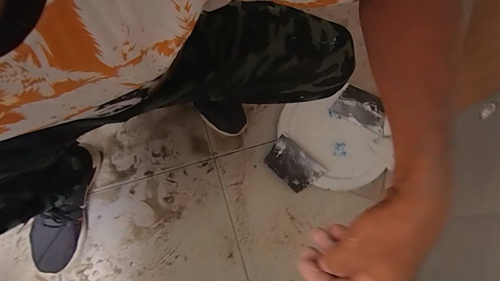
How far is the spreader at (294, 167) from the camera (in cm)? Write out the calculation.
Edge pixels: (275, 140), (316, 179)
Actual size ≈ 14.1 cm
Size in the image = sqrt((316 - 275)^2 + (179 - 140)^2) = 57 px
Focal length ≈ 280 px
Depth = focal length * actual size / size in the image = 280 * 14.1 / 57 = 69.3 cm
